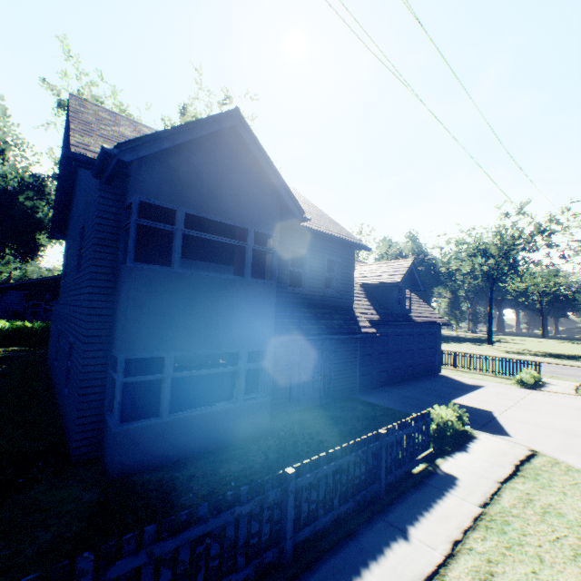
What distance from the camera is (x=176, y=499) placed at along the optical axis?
5492mm

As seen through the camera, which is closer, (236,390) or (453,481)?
(453,481)

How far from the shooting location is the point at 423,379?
1753cm

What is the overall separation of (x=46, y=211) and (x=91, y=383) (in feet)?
100

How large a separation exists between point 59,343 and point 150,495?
9.48 m

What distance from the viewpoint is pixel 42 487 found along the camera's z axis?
18.6 feet

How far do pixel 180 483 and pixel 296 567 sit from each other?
309 centimetres

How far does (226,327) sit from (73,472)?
443 centimetres

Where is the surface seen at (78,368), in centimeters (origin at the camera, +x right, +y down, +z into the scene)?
(-513, 188, 704)

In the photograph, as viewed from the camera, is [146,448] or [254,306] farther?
[254,306]

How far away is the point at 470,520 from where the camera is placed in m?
5.15

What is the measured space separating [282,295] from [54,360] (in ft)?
37.8

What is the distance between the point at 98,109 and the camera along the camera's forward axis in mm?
10875

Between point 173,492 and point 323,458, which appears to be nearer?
point 323,458

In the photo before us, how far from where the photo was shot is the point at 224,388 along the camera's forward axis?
13453 mm

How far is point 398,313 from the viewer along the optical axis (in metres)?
16.6

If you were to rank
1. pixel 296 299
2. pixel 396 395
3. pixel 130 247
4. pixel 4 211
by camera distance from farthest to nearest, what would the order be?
pixel 4 211 → pixel 396 395 → pixel 296 299 → pixel 130 247

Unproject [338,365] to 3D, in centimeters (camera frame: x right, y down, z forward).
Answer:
(208, 327, 1268)

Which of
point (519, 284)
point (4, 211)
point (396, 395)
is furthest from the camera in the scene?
point (519, 284)

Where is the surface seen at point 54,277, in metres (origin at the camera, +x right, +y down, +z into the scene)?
(-23.20, -1.30, 28.61)

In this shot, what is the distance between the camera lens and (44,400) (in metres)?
9.43

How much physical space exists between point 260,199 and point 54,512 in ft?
26.9

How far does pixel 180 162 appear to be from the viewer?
7148 mm
